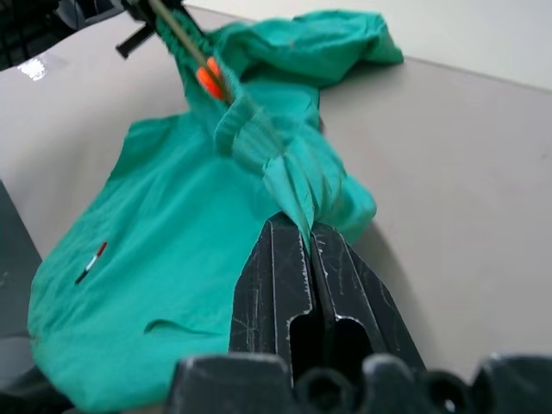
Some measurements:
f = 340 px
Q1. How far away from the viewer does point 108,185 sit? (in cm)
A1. approx. 29 cm

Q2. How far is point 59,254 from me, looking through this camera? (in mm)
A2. approx. 260 mm

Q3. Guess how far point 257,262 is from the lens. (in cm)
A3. approx. 7 cm

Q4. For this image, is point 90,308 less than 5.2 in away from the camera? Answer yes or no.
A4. no

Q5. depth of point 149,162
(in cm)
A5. approx. 29 cm

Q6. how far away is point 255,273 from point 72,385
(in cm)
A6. approx. 17 cm

